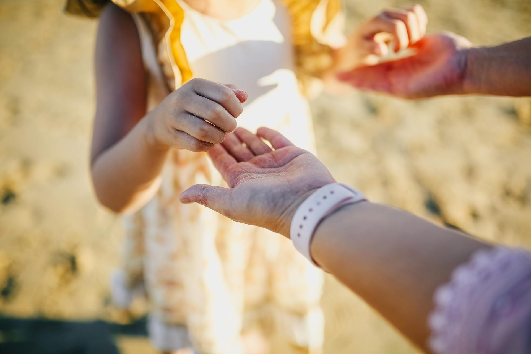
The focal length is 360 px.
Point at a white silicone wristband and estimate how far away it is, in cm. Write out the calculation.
Location: (319, 213)
Endpoints: (293, 244), (345, 185)
Size in pixels = √((345 - 293)² + (244 - 185)²) = 79 px
Physical size ≈ 5.8 cm
Distance from the camera = focal length × physical size / size in pixels = 360 × 5.8 / 79 = 26.4 cm
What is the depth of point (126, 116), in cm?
36.8
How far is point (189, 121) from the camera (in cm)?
27.9
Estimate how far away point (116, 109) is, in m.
0.361
